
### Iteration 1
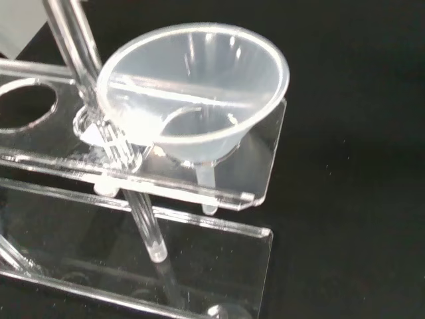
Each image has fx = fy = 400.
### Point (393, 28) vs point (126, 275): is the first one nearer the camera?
no

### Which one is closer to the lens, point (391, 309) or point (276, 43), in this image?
point (391, 309)

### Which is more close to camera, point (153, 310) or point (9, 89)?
point (9, 89)


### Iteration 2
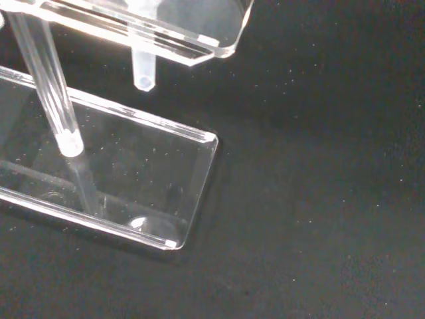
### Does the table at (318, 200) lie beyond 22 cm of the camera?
yes

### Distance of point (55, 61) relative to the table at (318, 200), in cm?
20.9


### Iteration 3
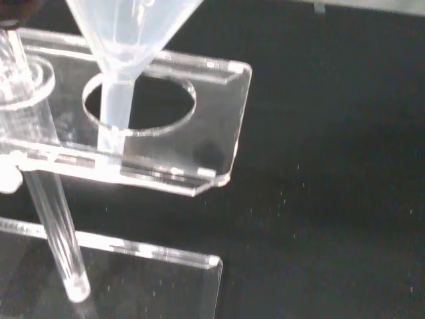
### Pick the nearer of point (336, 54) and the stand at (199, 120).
stand at (199, 120)

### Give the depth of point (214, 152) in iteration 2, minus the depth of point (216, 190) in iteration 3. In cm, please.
-7.1

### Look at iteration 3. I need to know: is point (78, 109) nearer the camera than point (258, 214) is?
yes

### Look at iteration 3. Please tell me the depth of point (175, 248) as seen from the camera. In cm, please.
33.7

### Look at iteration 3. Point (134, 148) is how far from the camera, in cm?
14.9

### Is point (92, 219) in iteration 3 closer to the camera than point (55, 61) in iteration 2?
no

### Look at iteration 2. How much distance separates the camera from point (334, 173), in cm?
32.7

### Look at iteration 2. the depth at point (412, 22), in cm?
43.0

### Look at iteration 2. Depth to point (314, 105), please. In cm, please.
35.7

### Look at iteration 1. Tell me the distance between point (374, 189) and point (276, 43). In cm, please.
26.8

